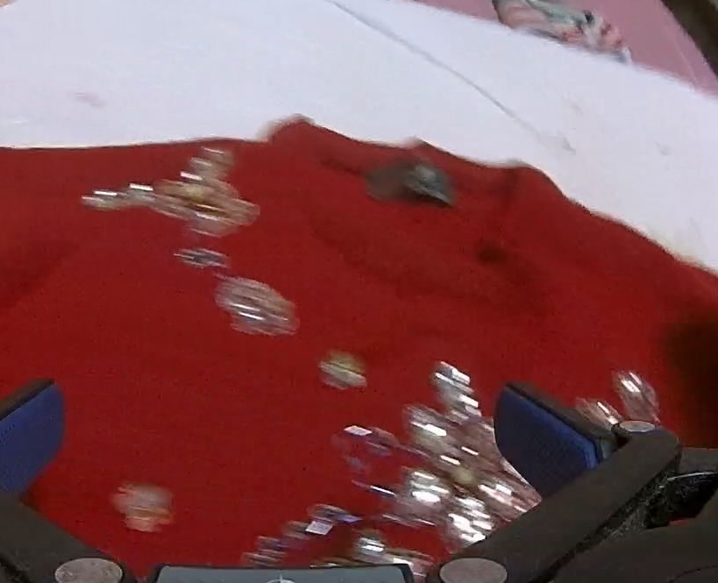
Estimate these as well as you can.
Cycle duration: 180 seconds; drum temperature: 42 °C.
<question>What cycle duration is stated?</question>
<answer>180 seconds</answer>
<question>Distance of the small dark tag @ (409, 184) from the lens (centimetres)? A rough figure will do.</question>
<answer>The small dark tag @ (409, 184) appears at a camera distance of 31 centimetres.</answer>
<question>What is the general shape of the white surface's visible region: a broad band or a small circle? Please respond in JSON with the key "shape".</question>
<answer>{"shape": "broad band"}</answer>
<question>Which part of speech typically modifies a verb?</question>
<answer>An adverb</answer>
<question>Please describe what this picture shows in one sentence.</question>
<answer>A slightly blurred view past two gripper fingers shows a red garment with shiny decorations lying on a white surface.</answer>
